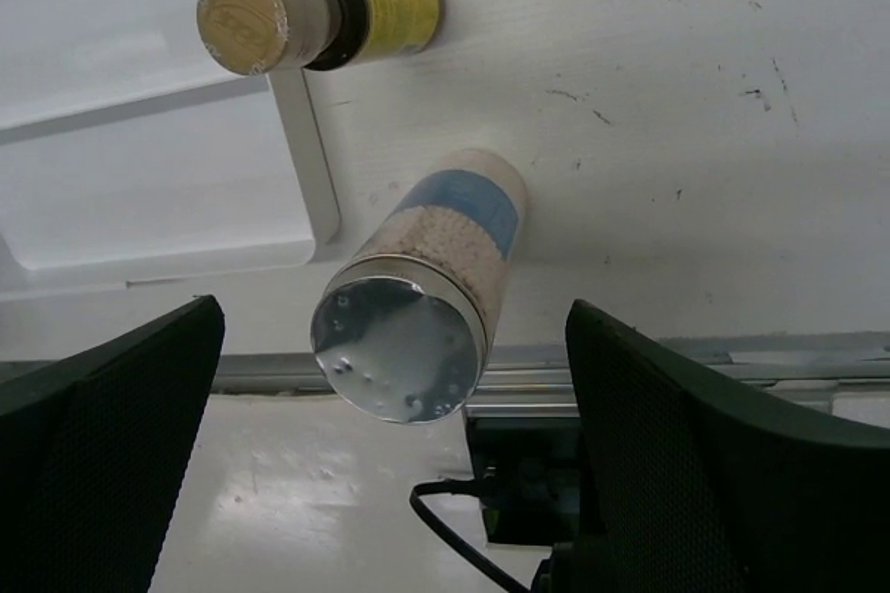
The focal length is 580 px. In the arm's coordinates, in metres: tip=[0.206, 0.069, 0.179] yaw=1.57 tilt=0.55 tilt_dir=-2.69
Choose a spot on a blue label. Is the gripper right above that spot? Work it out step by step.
Blue label: at (457, 190)
Where the gripper would land: (434, 247)
Offset right in the image ≈ -0.003 m
Offset up in the image ≈ 0.004 m
Image right, in the arm's axes = (cos(yaw), sin(yaw)) = (cos(1.57), sin(1.57)) = (0.001, 1.000)
Image up, in the arm's axes = (-sin(yaw), cos(yaw)) = (-1.000, 0.001)
Move = offset right × image right + offset up × image up = -0.003 × (0.001, 1.000) + 0.004 × (-1.000, 0.001) = (-0.004, -0.003) m
Target = tip + move = (0.206, 0.069) + (-0.004, -0.003) = (0.202, 0.066) m
Length of the move = √((-0.004)² + (-0.003)²) = 0.005 m
Lined up (within 0.02 m)? 0.005 < 0.02, so yes
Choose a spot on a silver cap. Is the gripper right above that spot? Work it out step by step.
Silver cap: at (398, 337)
Where the gripper would land: (434, 247)
Offset right in the image ≈ -0.006 m
Offset up in the image ≈ -0.024 m
Image right, in the arm's axes = (cos(yaw), sin(yaw)) = (cos(1.57), sin(1.57)) = (0.001, 1.000)
Image up, in the arm's axes = (-sin(yaw), cos(yaw)) = (-1.000, 0.001)
Move = offset right × image right + offset up × image up = -0.006 × (0.001, 1.000) + (-0.024) × (-1.000, 0.001) = (0.024, -0.006) m
Target = tip + move = (0.206, 0.069) + (0.024, -0.006) = (0.230, 0.063) m
Length of the move = √(0.024² + (-0.006)²) = 0.025 m
Lined up (within 0.02 m)? 0.025 ≥ 0.02, so no
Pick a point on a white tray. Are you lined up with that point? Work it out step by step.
White tray: at (113, 160)
Where the gripper would land: (434, 247)
Offset right in the image ≈ -0.238 m
Offset up in the image ≈ -0.017 m (as if seen from straight overhead; perspective puts the point's pixel above the landing spot)
Image right, in the arm's axes = (cos(yaw), sin(yaw)) = (cos(1.57), sin(1.57)) = (0.001, 1.000)
Image up, in the arm's axes = (-sin(yaw), cos(yaw)) = (-1.000, 0.001)
Move = offset right × image right + offset up × image up = -0.238 × (0.001, 1.000) + (-0.017) × (-1.000, 0.001) = (0.017, -0.238) m
Target = tip + move = (0.206, 0.069) + (0.017, -0.238) = (0.223, -0.169) m
Length of the move = √(0.017² + (-0.238)²) = 0.239 m
Lined up (within 0.02 m)? 0.239 ≥ 0.02, so no
